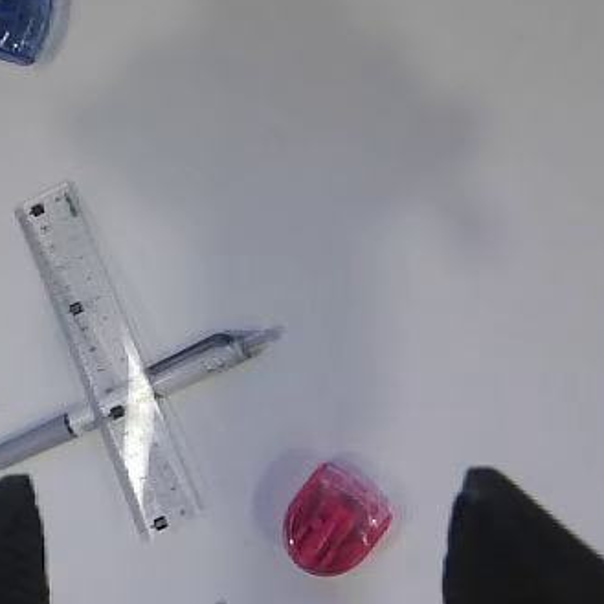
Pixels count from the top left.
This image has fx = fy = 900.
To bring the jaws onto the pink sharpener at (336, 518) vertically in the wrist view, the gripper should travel 6.1 in down.
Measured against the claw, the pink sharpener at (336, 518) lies right.
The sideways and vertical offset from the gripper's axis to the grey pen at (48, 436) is 3.1 in to the left and 5.5 in down.
